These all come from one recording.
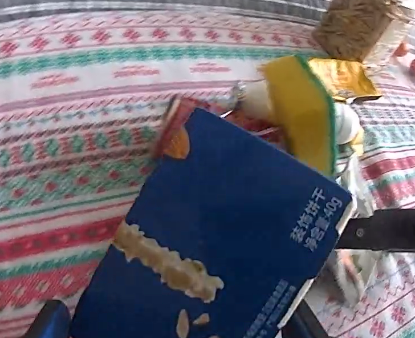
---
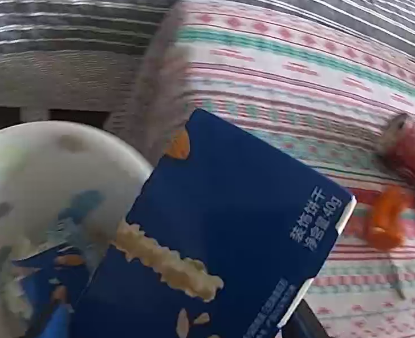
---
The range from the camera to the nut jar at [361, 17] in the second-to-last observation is 36.4 centimeters.
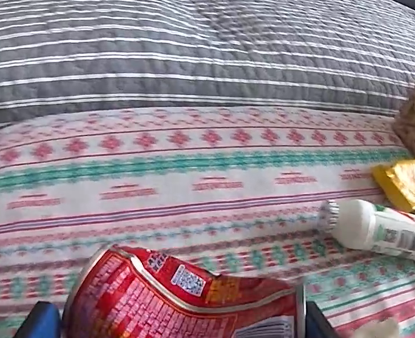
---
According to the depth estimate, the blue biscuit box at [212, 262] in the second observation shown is 9.5 centimeters from the camera.
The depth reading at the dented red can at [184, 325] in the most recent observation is 10.8 centimeters.
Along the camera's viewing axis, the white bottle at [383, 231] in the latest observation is 23.3 centimeters out.
